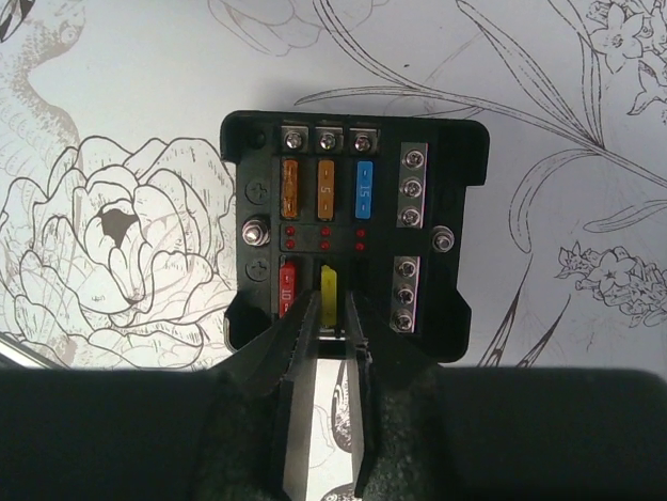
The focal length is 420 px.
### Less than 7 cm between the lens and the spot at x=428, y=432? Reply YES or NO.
YES

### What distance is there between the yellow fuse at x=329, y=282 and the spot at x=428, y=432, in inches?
around 4.1 in

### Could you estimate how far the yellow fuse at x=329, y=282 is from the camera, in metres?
around 0.150 m

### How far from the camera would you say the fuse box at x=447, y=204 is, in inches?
around 5.9 in

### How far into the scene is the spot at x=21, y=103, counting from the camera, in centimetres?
around 16.7 cm

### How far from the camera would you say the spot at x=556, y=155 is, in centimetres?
around 16.9 cm

